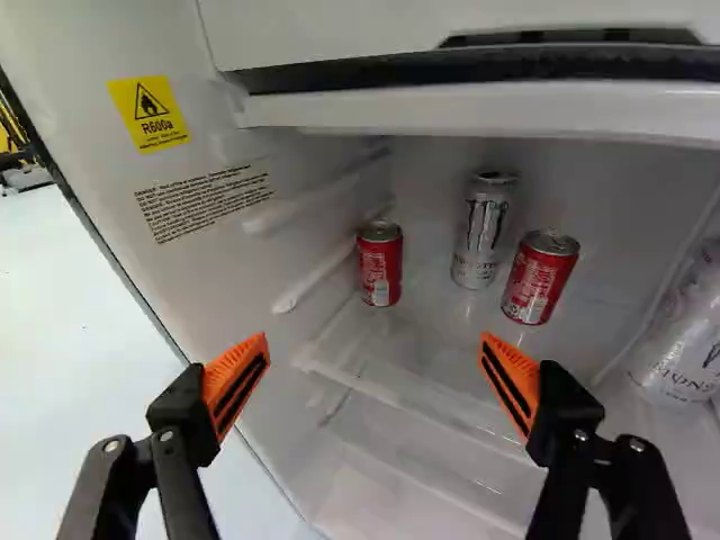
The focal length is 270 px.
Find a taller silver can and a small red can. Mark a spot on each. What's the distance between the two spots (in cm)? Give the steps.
Taller silver can: at (483, 232), depth ≈ 33.0 cm
Small red can: at (381, 263), depth ≈ 32.1 cm
Gap across the image ≈ 13.0 cm
Depth gap = 33.0 - 32.1 = 0.9 cm
Straight-line distance = √(gap across the image² + depth gap²) = √(13.0² + 0.9²) = 13.0 cm
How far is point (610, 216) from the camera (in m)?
0.320
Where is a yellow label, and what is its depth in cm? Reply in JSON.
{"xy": [151, 111], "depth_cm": 13.6}
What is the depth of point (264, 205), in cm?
21.4
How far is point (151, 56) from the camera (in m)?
0.129
